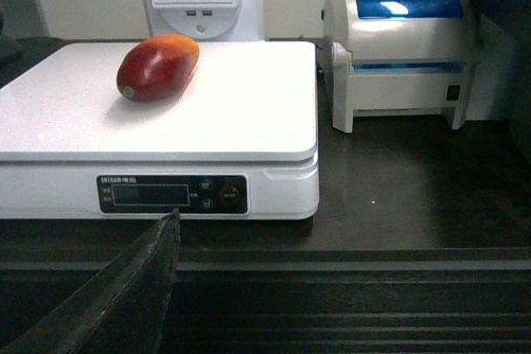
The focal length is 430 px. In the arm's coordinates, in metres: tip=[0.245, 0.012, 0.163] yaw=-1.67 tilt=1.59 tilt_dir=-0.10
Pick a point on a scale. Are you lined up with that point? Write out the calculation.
Scale: pixel (82, 166)
Spot straight below the gripper: below the image
Error right in the image ≈ -0.209 m
Error up in the image ≈ 0.225 m
Image right, in the arm's axes = (cos(yaw), sin(yaw)) = (cos(-1.67), sin(-1.67)) = (-0.099, -0.995)
Image up, in the arm's axes = (-sin(yaw), cos(yaw)) = (0.995, -0.099)
Move = error right * image right + error up * image up = -0.209 * (-0.099, -0.995) + 0.225 * (0.995, -0.099) = (0.245, 0.186) m
Goal = tip + move = (0.245, 0.012) + (0.245, 0.186) = (0.490, 0.198) m
Length of the move = sqrt(0.245^2 + 0.186^2) = 0.308 m
Lined up (within 0.02 m)? 0.308 >= 0.02, so no
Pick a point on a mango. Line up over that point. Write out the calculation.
Mango: pixel (157, 69)
Spot straight below the gripper: below the image
Error right in the image ≈ -0.161 m
Error up in the image ≈ 0.308 m
Image right, in the arm's axes = (cos(yaw), sin(yaw)) = (cos(-1.67), sin(-1.67)) = (-0.099, -0.995)
Image up, in the arm's axes = (-sin(yaw), cos(yaw)) = (0.995, -0.099)
Move = error right * image right + error up * image up = -0.161 * (-0.099, -0.995) + 0.308 * (0.995, -0.099) = (0.322, 0.130) m
Goal = tip + move = (0.245, 0.012) + (0.322, 0.130) = (0.567, 0.142) m
Length of the move = sqrt(0.322^2 + 0.130^2) = 0.347 m
Lined up already (within 0.02 m)? 0.347 >= 0.02, so no
